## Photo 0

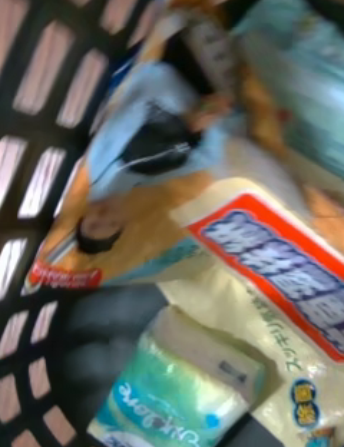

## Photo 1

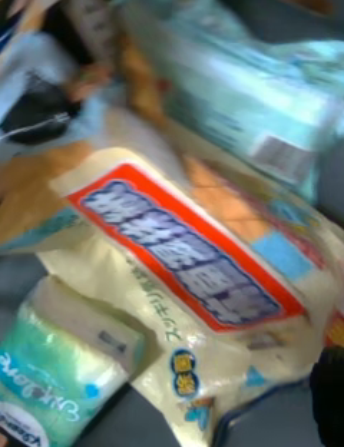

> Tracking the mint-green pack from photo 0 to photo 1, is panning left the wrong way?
no
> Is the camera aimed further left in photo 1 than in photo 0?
no
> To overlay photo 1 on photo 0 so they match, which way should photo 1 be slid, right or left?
right
